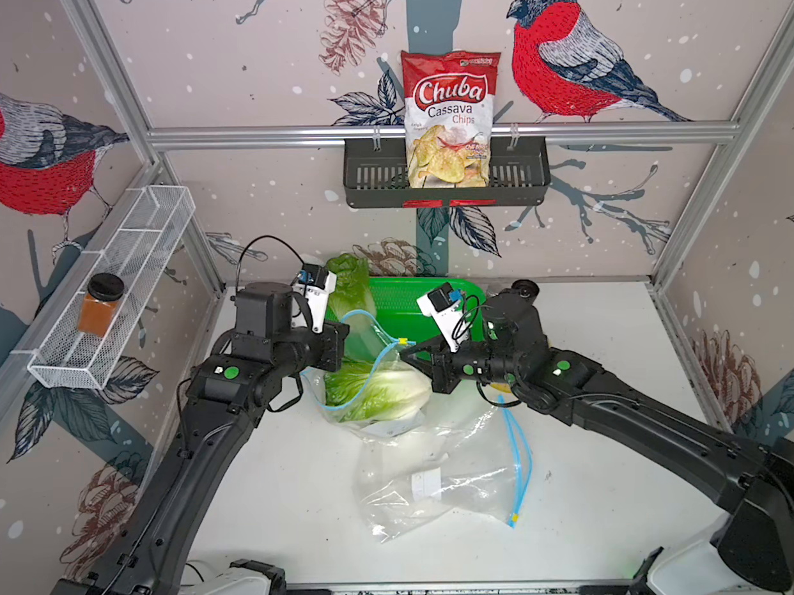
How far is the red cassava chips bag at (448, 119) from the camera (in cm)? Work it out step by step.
Opposite edges: (404, 119), (491, 119)
Physical size ~ 16.5 cm
Size in pixels = 491 - 404 = 87 px
Focal length ~ 460 px
Depth = focal length * physical size / size in pixels = 460 * 16.5 / 87 = 87.2 cm
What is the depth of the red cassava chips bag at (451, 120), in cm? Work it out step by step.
Opposite edges: (451, 51), (451, 188)
Physical size ~ 24.9 cm
Size in pixels = 188 - 51 = 137 px
Depth = focal length * physical size / size in pixels = 460 * 24.9 / 137 = 83.6 cm
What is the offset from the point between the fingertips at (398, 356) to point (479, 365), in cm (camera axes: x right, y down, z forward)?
11.4, 0.5, -8.9
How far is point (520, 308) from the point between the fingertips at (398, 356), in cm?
22.7
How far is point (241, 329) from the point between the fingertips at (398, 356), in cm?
25.8
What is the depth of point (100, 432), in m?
0.83
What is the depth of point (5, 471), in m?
0.64
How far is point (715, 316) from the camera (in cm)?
111.7
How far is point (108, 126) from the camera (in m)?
0.86
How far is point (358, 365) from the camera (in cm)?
76.4
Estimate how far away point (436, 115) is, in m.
0.87
